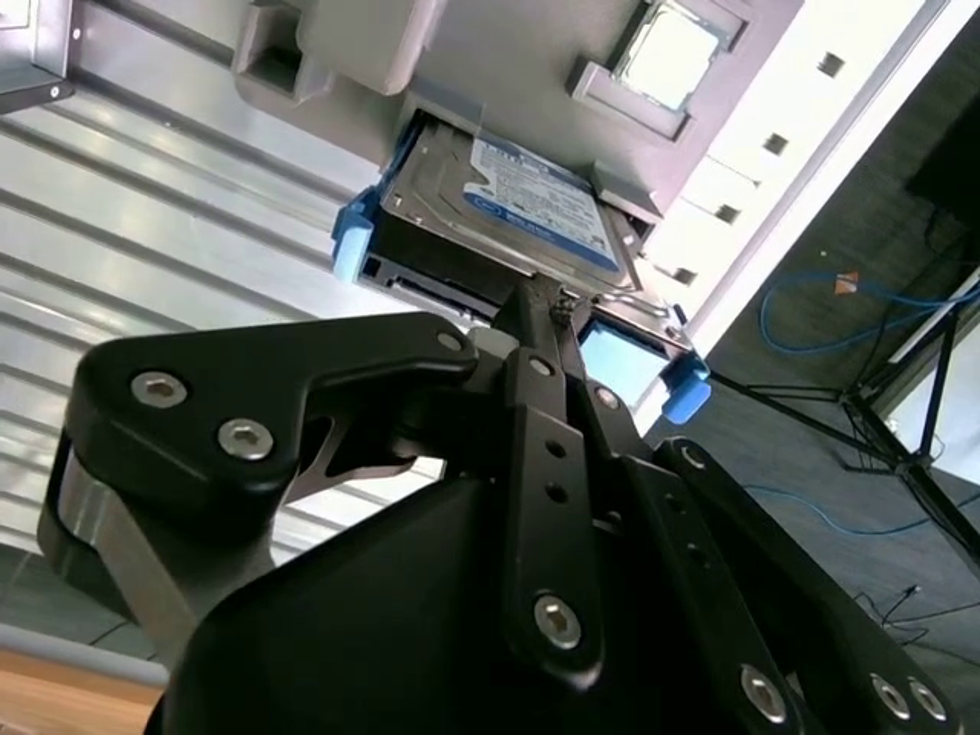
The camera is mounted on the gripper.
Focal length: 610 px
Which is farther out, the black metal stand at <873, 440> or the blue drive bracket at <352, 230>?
black metal stand

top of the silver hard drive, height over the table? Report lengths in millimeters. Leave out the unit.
151

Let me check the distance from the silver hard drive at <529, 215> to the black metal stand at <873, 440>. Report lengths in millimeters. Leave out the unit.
1184

